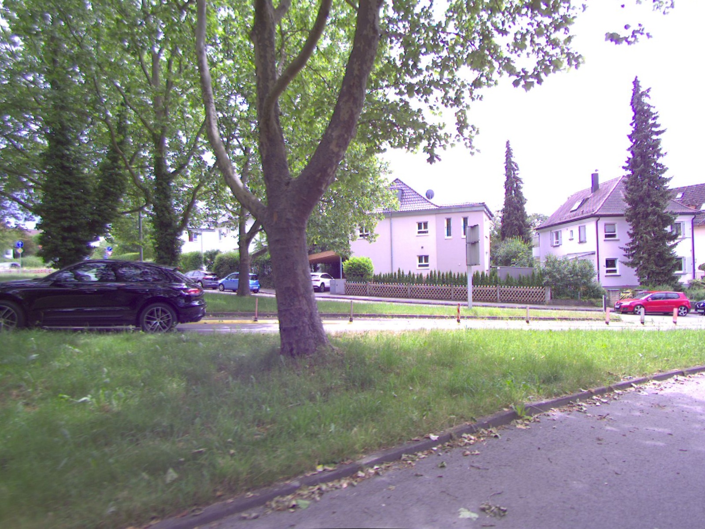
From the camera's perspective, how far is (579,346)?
23.8ft

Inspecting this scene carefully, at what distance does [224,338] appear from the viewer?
796 cm

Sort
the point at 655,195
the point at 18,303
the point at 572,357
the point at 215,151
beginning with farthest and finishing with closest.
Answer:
1. the point at 655,195
2. the point at 18,303
3. the point at 215,151
4. the point at 572,357

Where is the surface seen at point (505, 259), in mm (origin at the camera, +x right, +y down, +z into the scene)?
(14074, -439, 39507)

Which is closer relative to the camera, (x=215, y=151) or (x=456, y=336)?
(x=215, y=151)

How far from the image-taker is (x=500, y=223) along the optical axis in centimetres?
4432

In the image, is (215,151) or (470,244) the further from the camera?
(470,244)

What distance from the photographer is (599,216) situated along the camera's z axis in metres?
35.3

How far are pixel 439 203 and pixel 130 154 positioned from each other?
23.4 meters

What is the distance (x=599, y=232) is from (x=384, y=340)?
3442 centimetres

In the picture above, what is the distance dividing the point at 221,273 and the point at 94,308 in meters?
34.0

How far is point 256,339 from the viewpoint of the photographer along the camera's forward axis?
755 cm

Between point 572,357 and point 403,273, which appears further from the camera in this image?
point 403,273

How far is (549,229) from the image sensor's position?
42762mm

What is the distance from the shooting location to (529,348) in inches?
279

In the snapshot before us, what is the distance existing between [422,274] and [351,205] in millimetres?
9613

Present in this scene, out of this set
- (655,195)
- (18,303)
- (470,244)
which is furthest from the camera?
(655,195)

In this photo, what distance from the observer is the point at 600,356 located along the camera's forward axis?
21.6 feet

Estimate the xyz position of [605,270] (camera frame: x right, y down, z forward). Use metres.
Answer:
(20.93, 0.47, 35.42)

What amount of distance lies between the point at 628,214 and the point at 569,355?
32.7m

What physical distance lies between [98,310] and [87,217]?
16.6 m

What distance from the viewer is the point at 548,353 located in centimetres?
656

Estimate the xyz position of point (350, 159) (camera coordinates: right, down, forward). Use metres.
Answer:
(-0.03, -1.69, 7.29)
